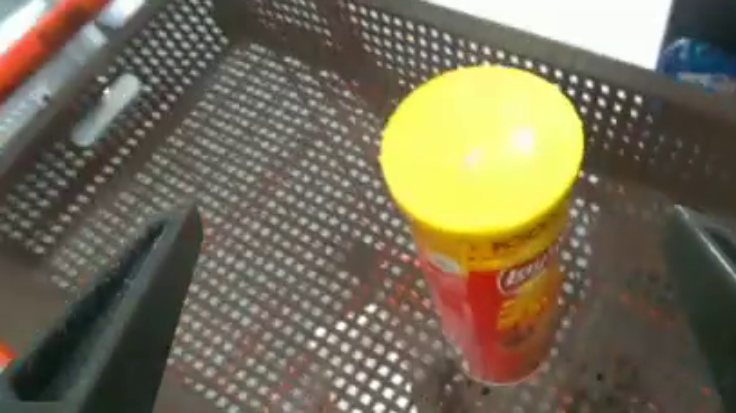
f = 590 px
Q1. Who is nearer to the camera, pixel (552, 388) or the can at (493, 234)?
A1. can at (493, 234)

Q2. I want to know how far pixel (519, 272) is from the camera. In cm, please.
A2. 24.7

Q3. What's the camera depth reading for pixel (464, 245) in cm?
A3. 22.8

